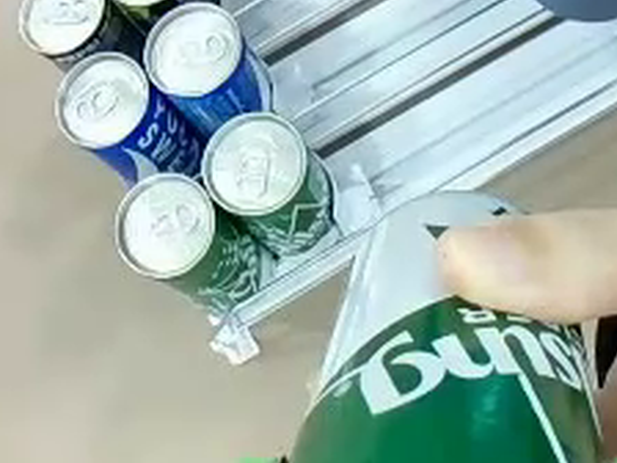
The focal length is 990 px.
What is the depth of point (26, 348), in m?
0.61
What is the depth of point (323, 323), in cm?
59.8
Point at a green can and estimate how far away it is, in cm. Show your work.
Position in the image: (172, 235)
Endpoints: (157, 276), (221, 212)
Span in the image = √((221 − 157)² + (276 − 212)²) = 91 px
Actual span ≈ 4.4 cm
Distance from the camera = focal length × actual span / span in the image = 990 × 4.4 / 91 = 47.9 cm
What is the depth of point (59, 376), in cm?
60.8
